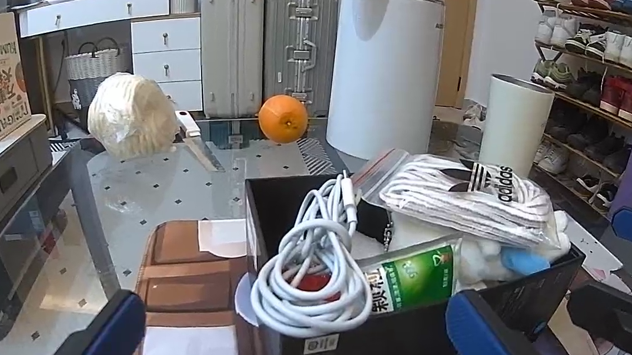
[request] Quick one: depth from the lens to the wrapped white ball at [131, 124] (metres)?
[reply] 0.375 m
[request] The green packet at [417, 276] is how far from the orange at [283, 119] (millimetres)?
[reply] 315 mm
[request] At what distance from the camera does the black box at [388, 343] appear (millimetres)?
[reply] 136 mm
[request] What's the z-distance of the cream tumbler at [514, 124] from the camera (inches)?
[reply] 13.9 in
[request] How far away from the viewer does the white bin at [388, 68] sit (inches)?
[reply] 15.6 in
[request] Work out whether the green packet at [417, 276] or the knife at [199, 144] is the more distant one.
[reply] the knife
